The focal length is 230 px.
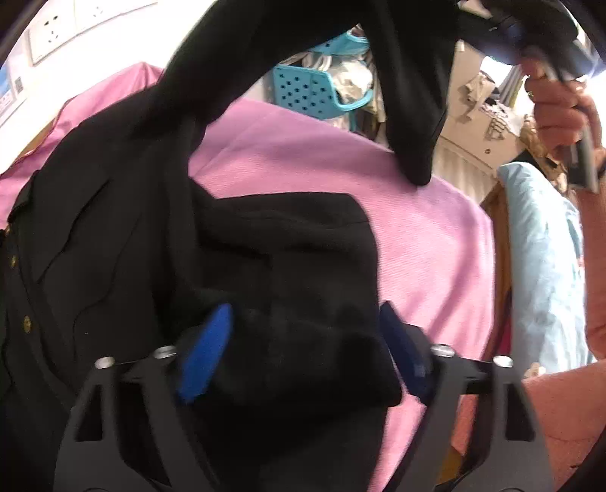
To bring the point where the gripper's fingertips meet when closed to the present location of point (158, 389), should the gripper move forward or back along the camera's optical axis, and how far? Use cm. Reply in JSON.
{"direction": "back", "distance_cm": 7.1}

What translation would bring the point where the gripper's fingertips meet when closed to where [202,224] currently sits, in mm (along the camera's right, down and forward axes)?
(-61, -50, 4)

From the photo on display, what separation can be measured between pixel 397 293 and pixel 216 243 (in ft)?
0.375

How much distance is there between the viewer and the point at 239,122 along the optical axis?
0.196m

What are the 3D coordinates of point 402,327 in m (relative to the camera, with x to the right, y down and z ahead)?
(0.041, 0.032, 0.085)

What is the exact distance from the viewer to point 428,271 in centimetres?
13.9

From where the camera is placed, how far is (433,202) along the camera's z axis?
16.4 cm

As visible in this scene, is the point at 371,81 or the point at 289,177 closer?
the point at 289,177

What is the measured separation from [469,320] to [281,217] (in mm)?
143

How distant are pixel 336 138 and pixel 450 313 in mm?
166

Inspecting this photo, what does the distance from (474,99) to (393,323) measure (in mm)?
1723

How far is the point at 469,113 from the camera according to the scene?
3.459 feet

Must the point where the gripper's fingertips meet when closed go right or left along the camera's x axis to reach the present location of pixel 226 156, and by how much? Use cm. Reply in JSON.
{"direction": "left", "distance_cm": 6.1}

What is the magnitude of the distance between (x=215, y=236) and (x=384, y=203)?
0.118 metres

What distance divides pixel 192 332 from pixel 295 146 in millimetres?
159

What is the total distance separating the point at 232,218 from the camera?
13.4cm

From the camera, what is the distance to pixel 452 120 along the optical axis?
1.182 metres

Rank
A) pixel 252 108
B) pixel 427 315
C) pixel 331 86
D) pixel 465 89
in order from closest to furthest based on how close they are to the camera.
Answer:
pixel 427 315 → pixel 252 108 → pixel 331 86 → pixel 465 89

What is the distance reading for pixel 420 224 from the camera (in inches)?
6.05

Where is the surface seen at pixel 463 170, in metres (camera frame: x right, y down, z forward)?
(1.164, -0.574, 1.305)

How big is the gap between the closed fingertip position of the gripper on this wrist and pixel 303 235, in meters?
0.043

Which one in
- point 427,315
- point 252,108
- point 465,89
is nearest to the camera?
point 427,315

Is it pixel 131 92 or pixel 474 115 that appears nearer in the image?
pixel 131 92

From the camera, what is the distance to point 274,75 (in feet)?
1.861

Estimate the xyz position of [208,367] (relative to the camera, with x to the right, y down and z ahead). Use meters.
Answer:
(-0.038, 0.048, 0.081)

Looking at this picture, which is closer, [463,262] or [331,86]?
[463,262]

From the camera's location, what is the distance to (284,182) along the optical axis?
163 millimetres
